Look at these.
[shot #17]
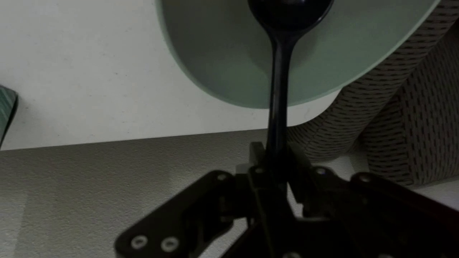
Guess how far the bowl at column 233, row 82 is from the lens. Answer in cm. 17.5
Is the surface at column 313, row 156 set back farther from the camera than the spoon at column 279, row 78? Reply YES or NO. YES
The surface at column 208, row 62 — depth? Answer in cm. 16.4
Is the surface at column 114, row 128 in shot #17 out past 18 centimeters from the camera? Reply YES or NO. YES
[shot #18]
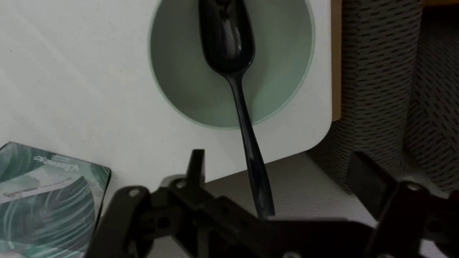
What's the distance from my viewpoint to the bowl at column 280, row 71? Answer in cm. 28.2
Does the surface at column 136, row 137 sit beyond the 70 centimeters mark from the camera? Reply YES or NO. NO
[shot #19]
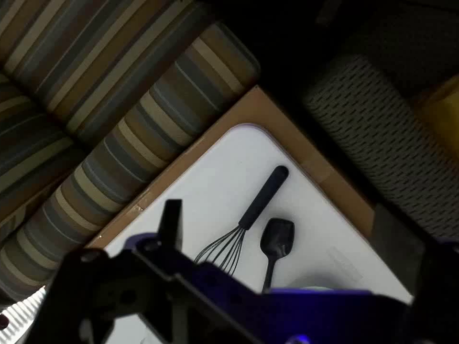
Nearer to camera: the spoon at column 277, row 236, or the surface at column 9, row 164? spoon at column 277, row 236
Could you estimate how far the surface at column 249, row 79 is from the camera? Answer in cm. 60.8
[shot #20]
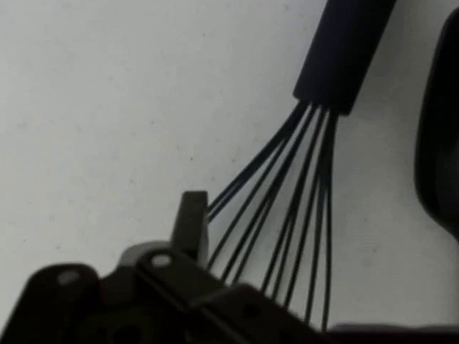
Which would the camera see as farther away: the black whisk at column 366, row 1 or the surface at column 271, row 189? surface at column 271, row 189
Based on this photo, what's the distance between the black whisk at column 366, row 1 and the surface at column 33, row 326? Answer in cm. 13.3
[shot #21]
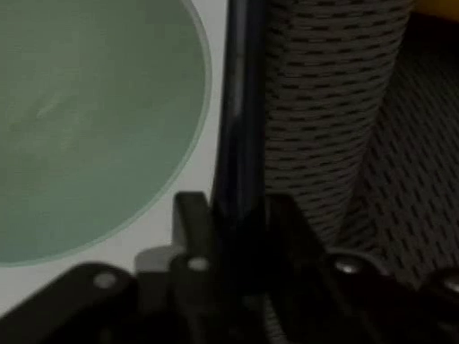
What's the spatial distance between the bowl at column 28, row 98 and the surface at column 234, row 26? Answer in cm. 19.2
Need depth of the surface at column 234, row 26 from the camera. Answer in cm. 15.2
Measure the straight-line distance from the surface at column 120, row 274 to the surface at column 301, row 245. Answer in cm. 4.4
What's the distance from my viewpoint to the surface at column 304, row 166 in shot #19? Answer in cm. 60.9
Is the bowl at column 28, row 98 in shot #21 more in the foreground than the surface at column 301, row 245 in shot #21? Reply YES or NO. NO
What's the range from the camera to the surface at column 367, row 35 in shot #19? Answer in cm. 65.5
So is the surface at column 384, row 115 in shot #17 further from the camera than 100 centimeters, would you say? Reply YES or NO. NO
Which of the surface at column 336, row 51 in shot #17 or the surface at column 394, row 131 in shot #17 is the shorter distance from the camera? surface at column 336, row 51 in shot #17
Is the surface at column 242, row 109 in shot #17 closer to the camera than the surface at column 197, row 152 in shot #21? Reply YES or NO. YES
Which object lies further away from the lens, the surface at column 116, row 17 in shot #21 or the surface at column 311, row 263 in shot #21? surface at column 116, row 17 in shot #21
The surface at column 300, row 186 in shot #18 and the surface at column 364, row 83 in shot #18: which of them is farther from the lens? surface at column 300, row 186 in shot #18
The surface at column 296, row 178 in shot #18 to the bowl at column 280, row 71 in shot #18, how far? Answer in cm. 43.2
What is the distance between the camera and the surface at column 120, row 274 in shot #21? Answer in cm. 12.0
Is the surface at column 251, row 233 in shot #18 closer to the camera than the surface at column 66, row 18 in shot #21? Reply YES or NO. YES
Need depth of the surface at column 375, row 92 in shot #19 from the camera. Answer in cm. 59.4
